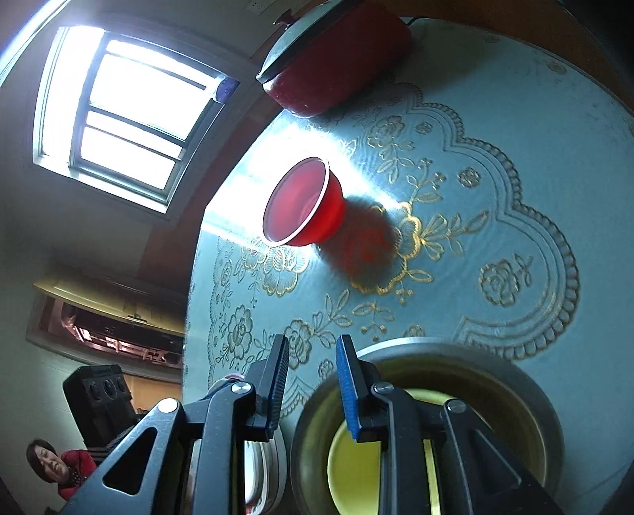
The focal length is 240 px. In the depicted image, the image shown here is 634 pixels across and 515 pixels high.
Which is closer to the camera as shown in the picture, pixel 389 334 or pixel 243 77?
pixel 389 334

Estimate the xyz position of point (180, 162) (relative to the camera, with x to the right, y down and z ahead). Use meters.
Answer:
(-0.878, -0.768, 1.338)

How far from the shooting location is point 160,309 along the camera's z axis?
6.904ft

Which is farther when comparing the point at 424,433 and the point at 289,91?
the point at 289,91

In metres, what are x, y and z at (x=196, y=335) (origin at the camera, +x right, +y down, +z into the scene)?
(-0.281, 0.142, 0.539)

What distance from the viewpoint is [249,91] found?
936 millimetres

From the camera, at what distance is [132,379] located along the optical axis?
1945 mm

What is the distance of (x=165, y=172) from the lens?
1393mm

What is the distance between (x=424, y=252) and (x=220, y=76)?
1.331m

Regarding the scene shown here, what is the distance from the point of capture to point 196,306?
596 mm

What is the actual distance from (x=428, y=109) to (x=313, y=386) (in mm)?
328

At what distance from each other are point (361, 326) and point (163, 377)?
113.83 inches

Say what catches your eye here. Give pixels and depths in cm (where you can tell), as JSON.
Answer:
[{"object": "lid", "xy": [305, 34]}, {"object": "person", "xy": [56, 468]}, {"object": "yellow bowl", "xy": [353, 472]}, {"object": "red plastic bowl", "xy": [303, 202], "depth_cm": 29.3}, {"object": "metal bowl", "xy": [436, 353], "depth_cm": 10.6}]

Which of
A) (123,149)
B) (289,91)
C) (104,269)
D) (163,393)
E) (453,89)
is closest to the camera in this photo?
(453,89)

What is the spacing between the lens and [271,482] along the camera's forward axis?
0.173 metres

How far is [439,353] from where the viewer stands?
10.5 centimetres

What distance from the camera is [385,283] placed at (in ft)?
0.661

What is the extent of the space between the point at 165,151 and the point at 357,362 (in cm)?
173.6
